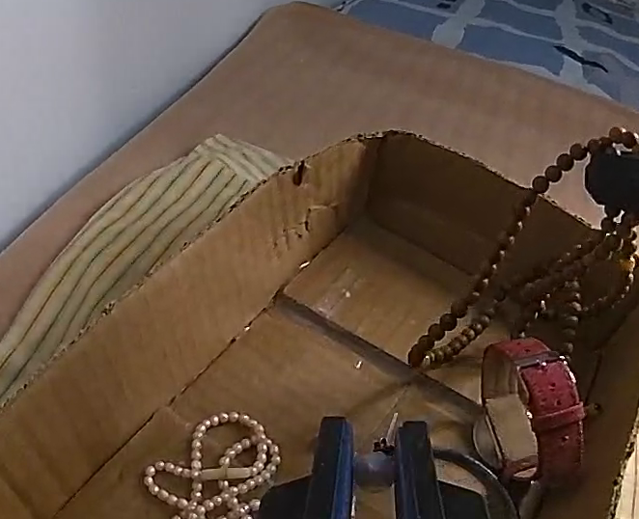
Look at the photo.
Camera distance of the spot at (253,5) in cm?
about 51.9 cm

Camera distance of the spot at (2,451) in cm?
about 16.3 cm

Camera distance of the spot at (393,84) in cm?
about 49.1 cm

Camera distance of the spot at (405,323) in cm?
about 28.0 cm

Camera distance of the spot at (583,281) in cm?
about 27.2 cm

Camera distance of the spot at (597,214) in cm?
about 38.7 cm

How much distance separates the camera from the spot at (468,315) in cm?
about 28.8 cm

